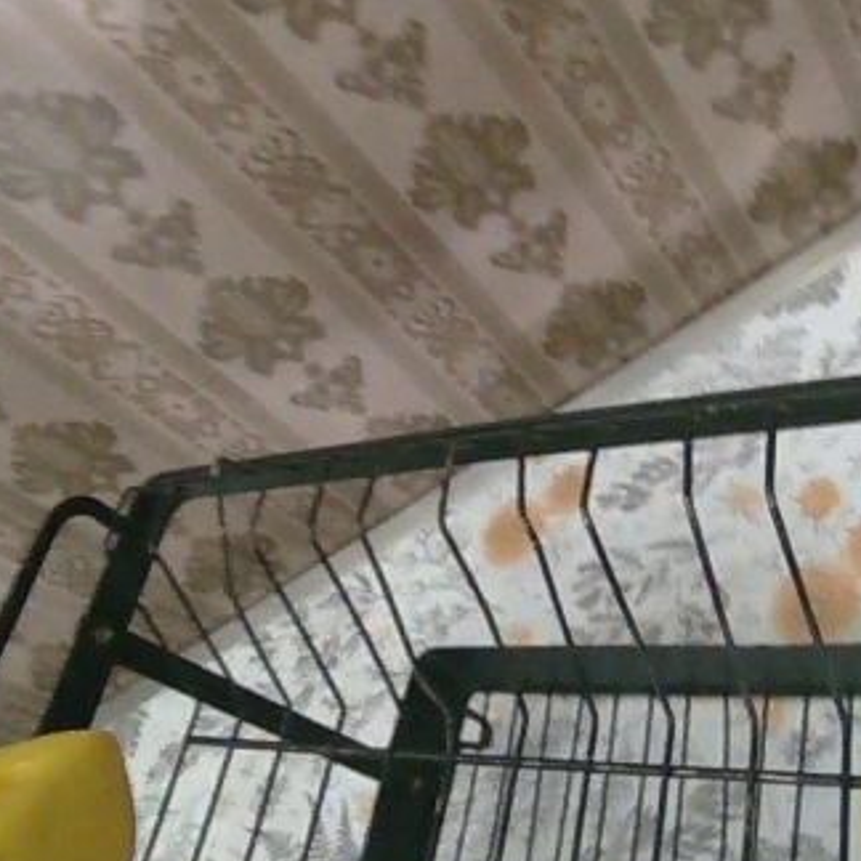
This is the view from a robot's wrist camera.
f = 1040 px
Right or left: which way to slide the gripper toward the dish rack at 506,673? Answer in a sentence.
Relative to the gripper, the dish rack at 506,673 is on the right.
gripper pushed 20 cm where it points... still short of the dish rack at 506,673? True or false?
True
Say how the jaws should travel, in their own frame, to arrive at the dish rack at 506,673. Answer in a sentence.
Using the gripper's own axes, the move from the fingertips to the dish rack at 506,673 is 1.1 cm to the right, 25.6 cm down and 31.0 cm forward.
